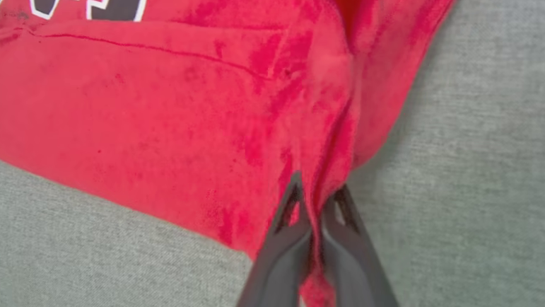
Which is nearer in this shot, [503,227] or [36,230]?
[503,227]

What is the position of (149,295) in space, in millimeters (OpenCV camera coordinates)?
(-54, 62, 156)

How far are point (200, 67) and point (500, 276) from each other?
13.4 centimetres

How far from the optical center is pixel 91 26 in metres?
0.167

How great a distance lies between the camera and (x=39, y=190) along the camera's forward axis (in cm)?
18.3

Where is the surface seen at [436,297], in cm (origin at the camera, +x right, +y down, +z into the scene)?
(5.5, 4.9, 11.0)

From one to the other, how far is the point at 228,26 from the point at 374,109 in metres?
0.068

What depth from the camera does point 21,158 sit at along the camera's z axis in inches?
7.30

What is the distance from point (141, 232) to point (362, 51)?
0.119 m

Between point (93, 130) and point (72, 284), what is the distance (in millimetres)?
76

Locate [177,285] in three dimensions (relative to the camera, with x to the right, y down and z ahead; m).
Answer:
(-0.040, 0.056, 0.150)

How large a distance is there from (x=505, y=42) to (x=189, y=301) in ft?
0.506

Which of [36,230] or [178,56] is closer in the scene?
[178,56]

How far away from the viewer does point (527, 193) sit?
0.100 metres

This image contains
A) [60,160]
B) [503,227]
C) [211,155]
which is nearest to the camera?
[503,227]

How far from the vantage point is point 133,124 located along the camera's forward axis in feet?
0.515

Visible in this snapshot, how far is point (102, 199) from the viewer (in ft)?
0.546

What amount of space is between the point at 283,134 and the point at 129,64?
0.259 ft

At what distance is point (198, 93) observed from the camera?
0.145 meters

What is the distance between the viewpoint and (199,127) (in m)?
0.145

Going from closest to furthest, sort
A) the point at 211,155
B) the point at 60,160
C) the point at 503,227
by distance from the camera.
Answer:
the point at 503,227 → the point at 211,155 → the point at 60,160

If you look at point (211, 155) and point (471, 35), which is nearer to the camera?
point (471, 35)

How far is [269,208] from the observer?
5.03 inches
